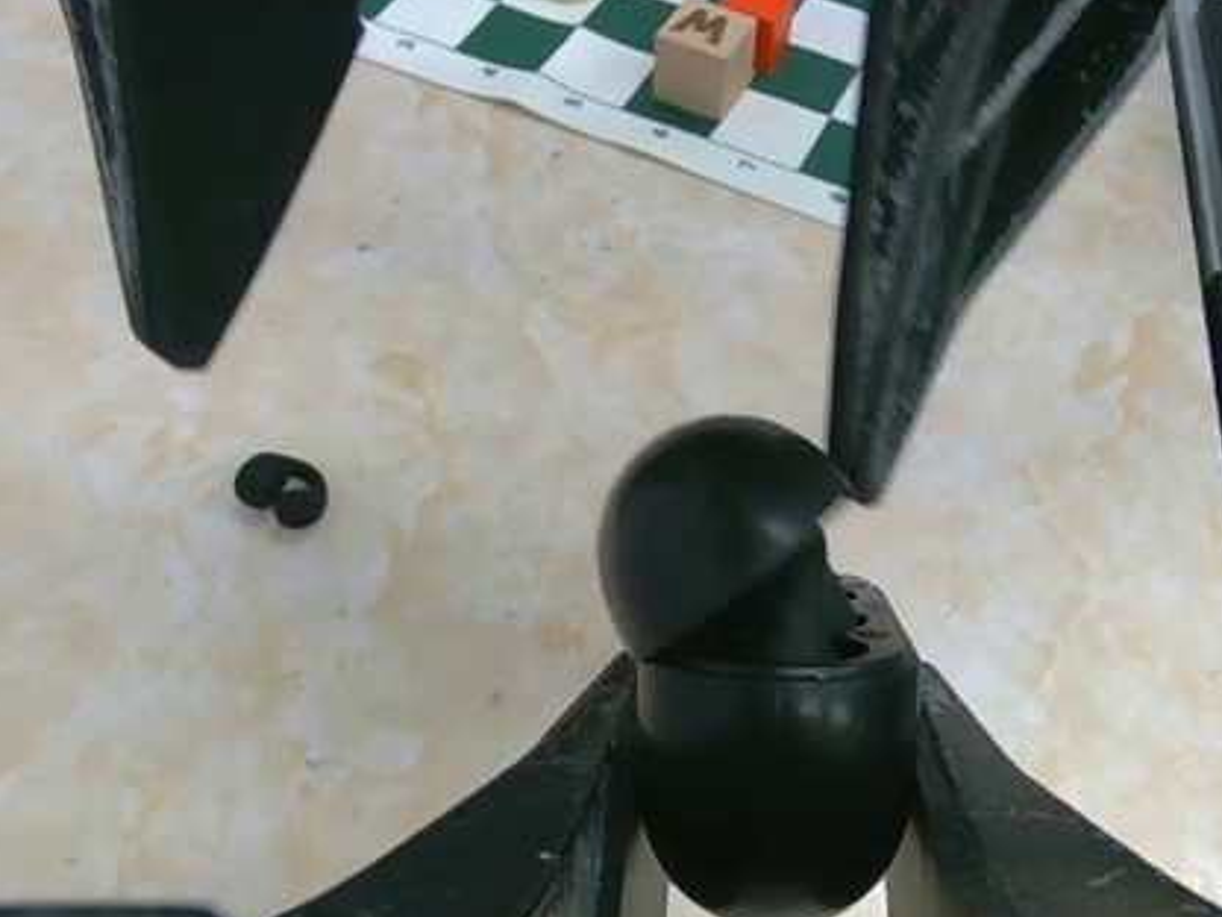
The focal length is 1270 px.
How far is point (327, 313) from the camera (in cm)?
42.4
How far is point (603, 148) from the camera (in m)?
0.485
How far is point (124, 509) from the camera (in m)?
0.373
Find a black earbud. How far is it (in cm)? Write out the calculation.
Pixel: (280, 483)
Edge pixels: (241, 467), (325, 509)
Size in pixels = √((325 − 241)² + (509 − 467)²) = 94 px
True size ≈ 2.7 cm
Distance = focal length × true size ÷ size in pixels = 1270 × 2.7 ÷ 94 = 36.5 cm
